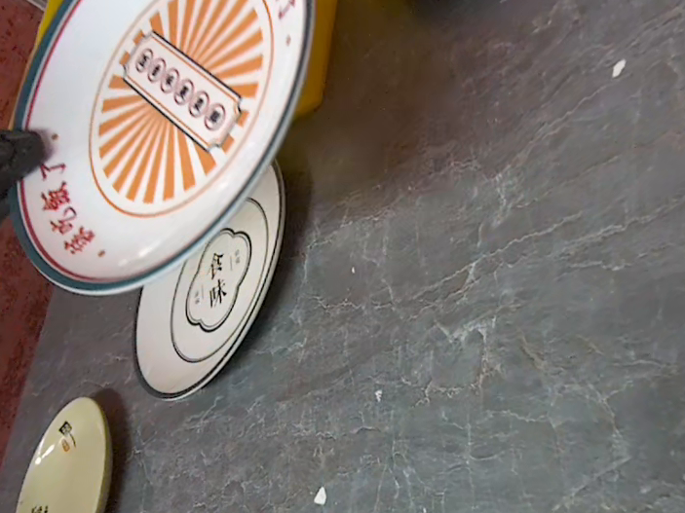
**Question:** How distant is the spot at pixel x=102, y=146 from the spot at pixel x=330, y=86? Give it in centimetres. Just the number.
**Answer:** 18.8

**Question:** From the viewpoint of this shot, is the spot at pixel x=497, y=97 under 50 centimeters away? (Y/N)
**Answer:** Y

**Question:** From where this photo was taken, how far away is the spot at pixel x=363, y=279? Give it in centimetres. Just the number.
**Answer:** 37.5

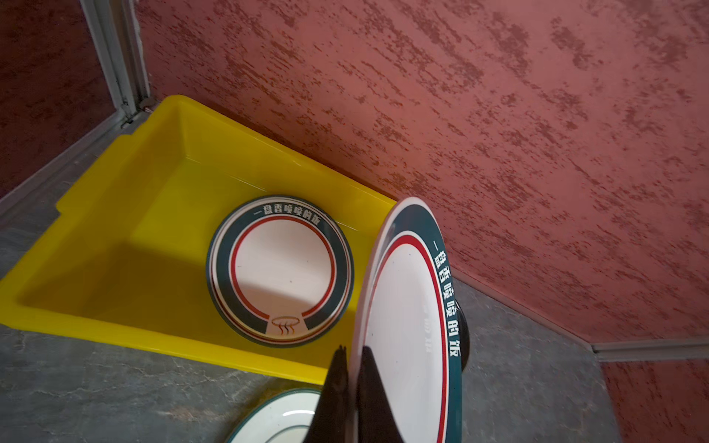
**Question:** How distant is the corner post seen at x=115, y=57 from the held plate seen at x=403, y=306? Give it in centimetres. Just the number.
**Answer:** 45.6

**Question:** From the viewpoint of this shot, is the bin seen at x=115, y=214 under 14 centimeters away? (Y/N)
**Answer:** N

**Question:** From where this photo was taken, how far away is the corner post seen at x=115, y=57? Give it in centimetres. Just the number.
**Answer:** 32.6

